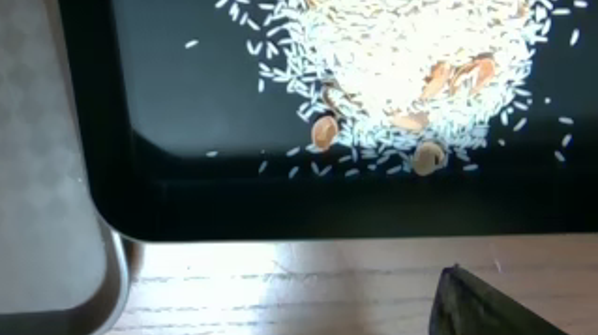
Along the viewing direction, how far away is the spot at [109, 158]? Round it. 0.27 metres
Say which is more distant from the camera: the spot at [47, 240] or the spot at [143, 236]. The spot at [47, 240]
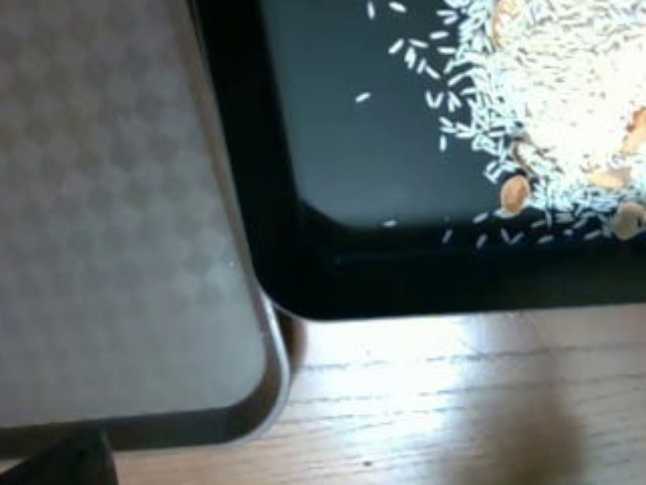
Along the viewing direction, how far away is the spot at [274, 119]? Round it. 0.26 metres
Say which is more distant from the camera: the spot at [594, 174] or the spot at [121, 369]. The spot at [121, 369]
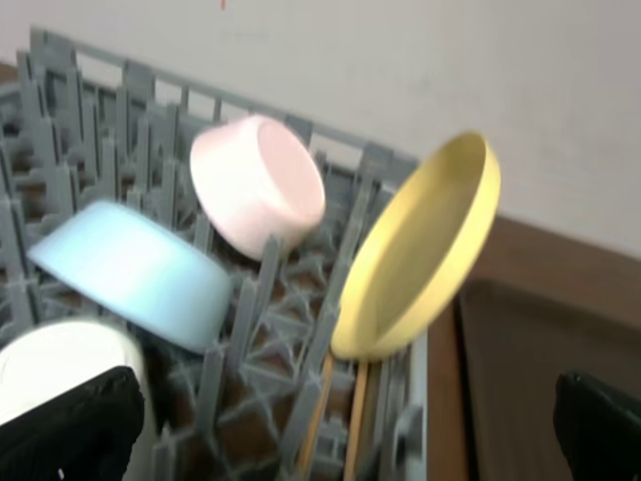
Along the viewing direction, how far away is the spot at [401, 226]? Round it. 0.39 metres
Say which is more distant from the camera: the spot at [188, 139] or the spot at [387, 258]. The spot at [188, 139]
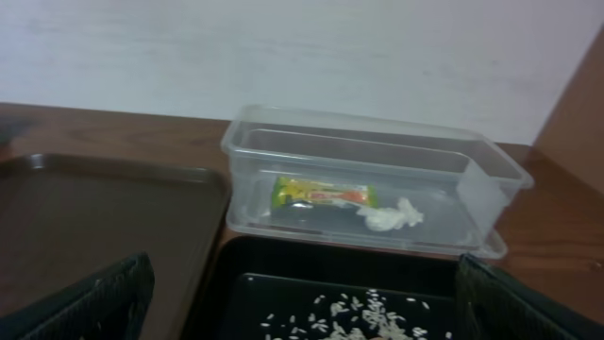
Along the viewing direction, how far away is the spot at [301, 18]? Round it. 0.52 metres
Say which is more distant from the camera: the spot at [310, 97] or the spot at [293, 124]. The spot at [310, 97]
